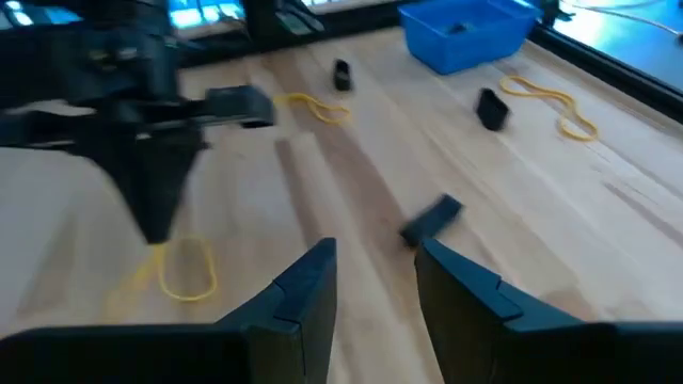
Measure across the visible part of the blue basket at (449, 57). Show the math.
Actual size ≈ 16.3 cm
Opposite edges: (406, 42), (534, 22)
Apparent size = sqrt((534 - 406)^2 + (42 - 22)^2) = 130 px
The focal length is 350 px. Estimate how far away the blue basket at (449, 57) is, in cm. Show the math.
Depth = focal length * actual size / apparent size = 350 * 16.3 / 130 = 43.9 cm
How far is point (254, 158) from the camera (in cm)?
35.7
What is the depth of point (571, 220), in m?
0.282
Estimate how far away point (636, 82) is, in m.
0.390
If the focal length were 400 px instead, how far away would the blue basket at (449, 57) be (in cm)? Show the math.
Depth = focal length * actual size / apparent size = 400 * 16.3 / 130 = 50.2 cm
